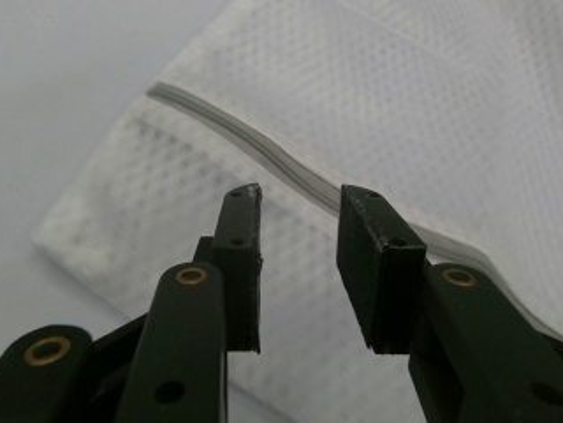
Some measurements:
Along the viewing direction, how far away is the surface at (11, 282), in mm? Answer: 124 mm
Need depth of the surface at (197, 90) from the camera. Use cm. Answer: 16.8 cm
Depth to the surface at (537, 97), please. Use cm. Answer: 22.4 cm
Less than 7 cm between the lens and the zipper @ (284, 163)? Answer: no
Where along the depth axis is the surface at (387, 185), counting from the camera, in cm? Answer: 17.6 cm
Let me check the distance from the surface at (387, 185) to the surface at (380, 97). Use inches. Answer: 1.9 in
